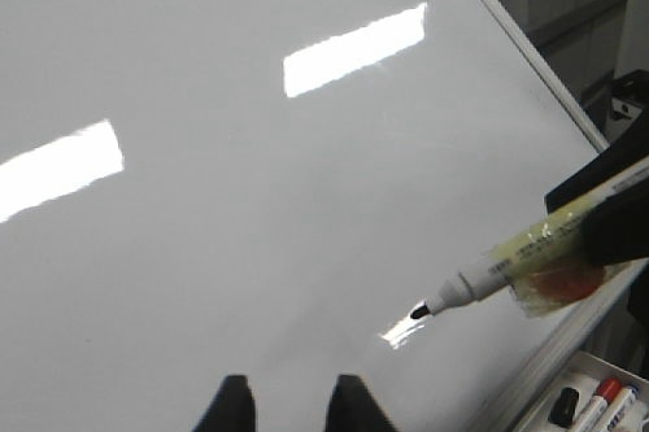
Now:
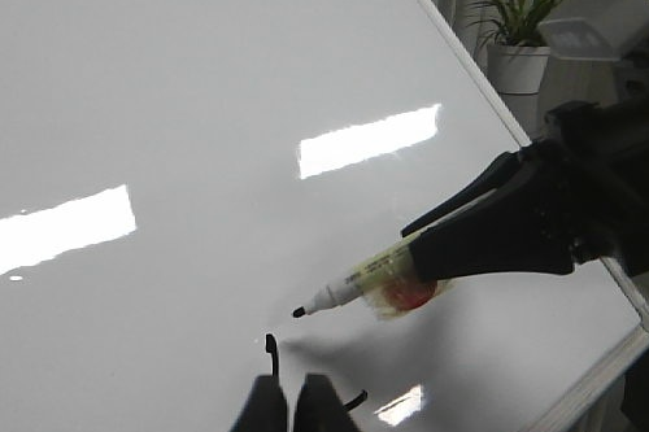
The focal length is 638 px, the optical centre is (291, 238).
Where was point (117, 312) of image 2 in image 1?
[86, 272]
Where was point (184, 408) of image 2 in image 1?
[171, 368]
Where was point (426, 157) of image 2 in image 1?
[415, 68]
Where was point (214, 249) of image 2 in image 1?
[189, 193]
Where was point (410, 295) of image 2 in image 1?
moved
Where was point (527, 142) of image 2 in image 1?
[522, 37]
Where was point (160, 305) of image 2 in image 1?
[134, 260]
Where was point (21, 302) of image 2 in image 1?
out of view
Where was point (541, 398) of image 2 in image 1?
[551, 316]
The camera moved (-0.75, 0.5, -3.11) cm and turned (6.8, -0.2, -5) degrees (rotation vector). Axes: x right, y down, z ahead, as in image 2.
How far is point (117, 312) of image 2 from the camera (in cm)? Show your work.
In image 1: (86, 272)
Lens distortion: small
Without the rotation = (86, 272) rotated by (-6.8, 0.2, 5) degrees = (81, 330)
Shift in x = 81 − 117 = -36 px
Pixels from centre = 81 − 291 = -210 px
Depth = (focal length × move right − pixels from centre × move ahead) / shift = (638 × (-0.75) − (-210) × (-3.11)) / (-36) = (-478.5 − 653.1) / (-36) = -1131.6 / (-36) = 31.4 cm
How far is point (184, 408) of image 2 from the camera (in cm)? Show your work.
In image 1: (171, 368)
Lens distortion: small
Without the rotation = (171, 368) rotated by (-6.8, 0.2, 5) degrees = (155, 438)
Shift in y = 438 − 408 = 30 px
Pixels from centre = 438 − 238 = 200 px
Depth = (focal length × move down − pixels from centre × move ahead) / shift = (638 × 0.5 − 200 × (-3.11)) / 30 = (319 − (-622)) / 30 = 941 / 30 = 31.4 cm
